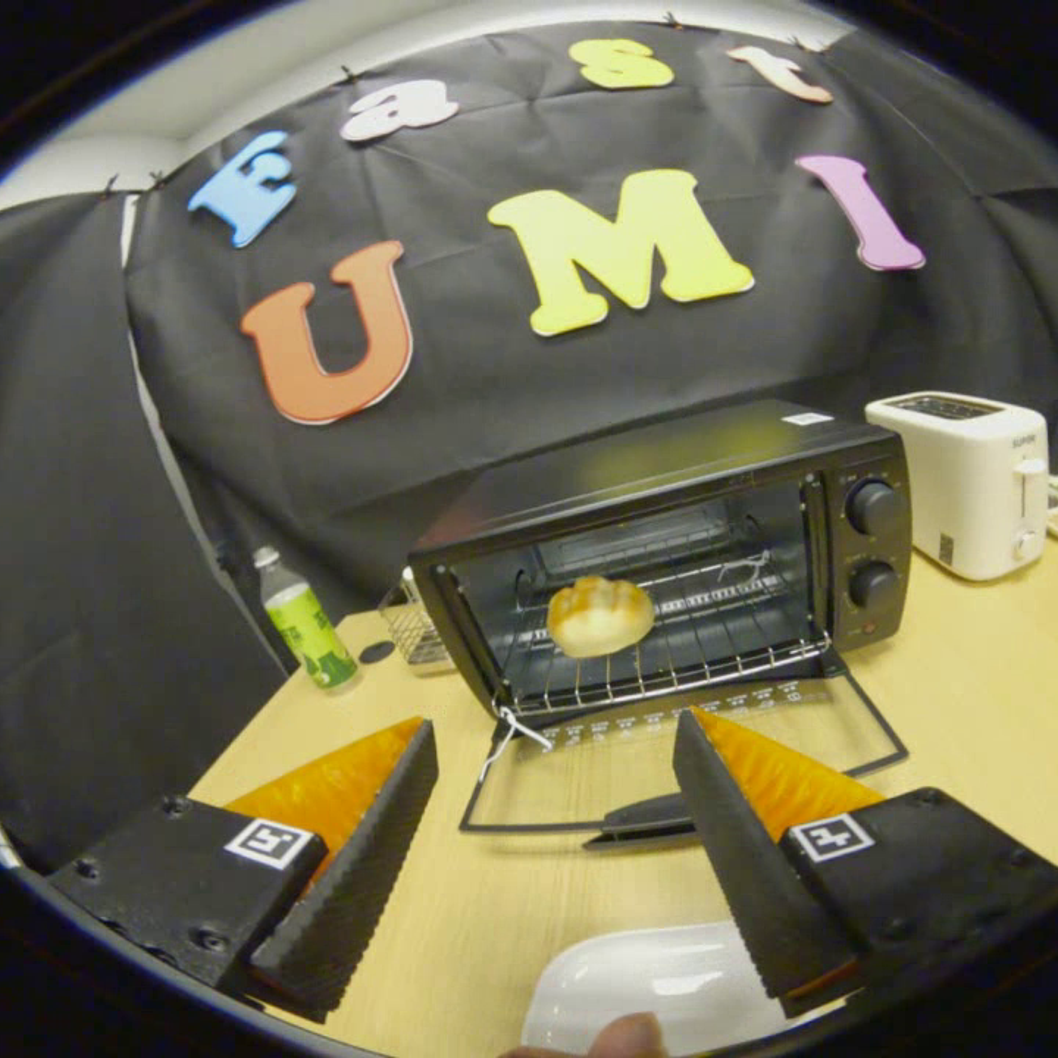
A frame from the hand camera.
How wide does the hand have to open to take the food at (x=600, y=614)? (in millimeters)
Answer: The food at (x=600, y=614) is roughly 73 mm across.
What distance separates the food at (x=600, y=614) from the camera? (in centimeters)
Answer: The z-distance from the camera to the food at (x=600, y=614) is 31.4 cm.
